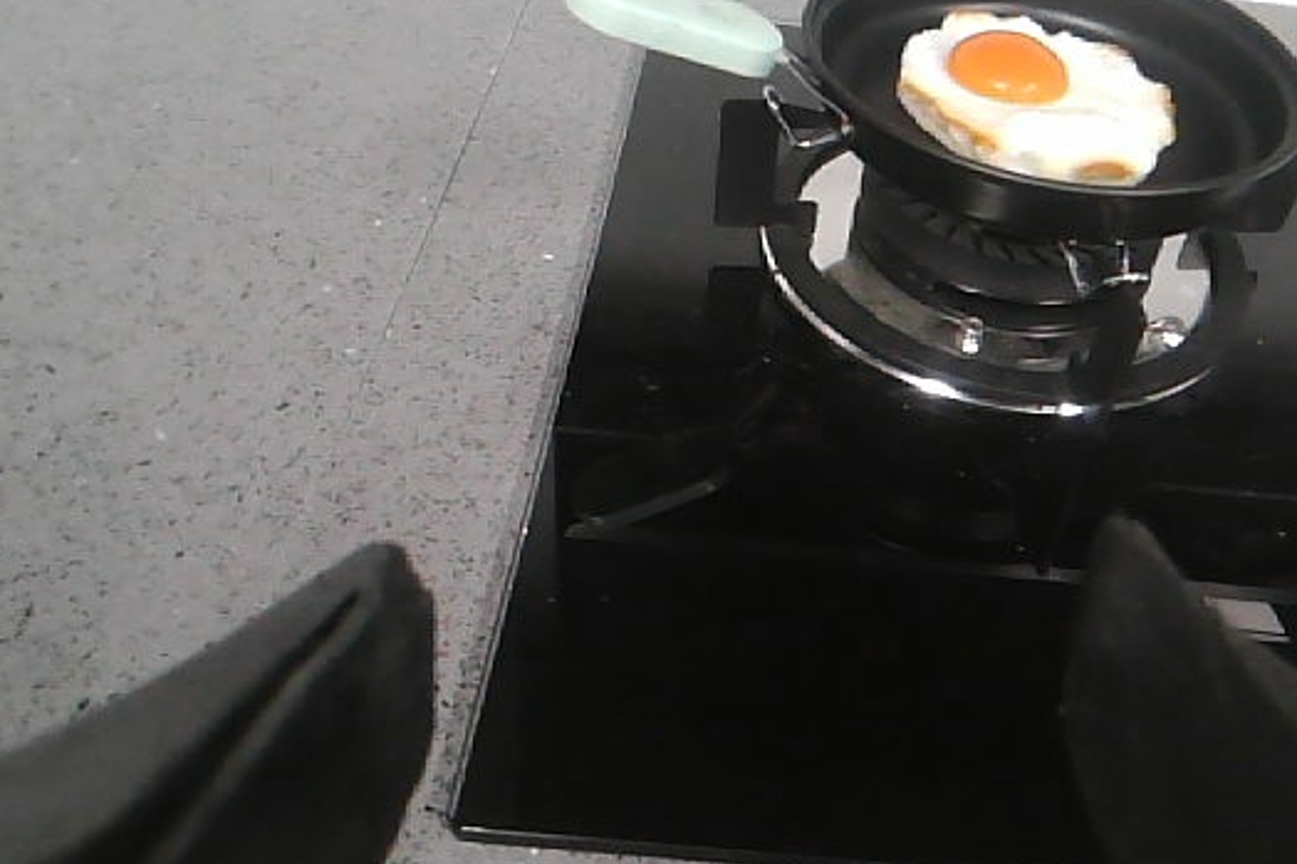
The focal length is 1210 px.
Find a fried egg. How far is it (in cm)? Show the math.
Pixel: (1025, 100)
Endpoints: (901, 58), (1171, 141)
Span in the image = sqrt((1171 - 901)^2 + (141 - 58)^2) = 282 px
Physical span ≈ 9.2 cm
Distance = focal length * physical span / span in the image = 1210 * 9.2 / 282 = 39.5 cm
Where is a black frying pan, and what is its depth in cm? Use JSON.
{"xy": [1132, 1], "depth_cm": 44.9}
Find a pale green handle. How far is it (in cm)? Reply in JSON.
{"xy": [629, 3], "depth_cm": 33.2}
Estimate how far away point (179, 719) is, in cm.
7.8
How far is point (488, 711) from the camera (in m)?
0.29
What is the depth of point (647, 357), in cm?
39.5
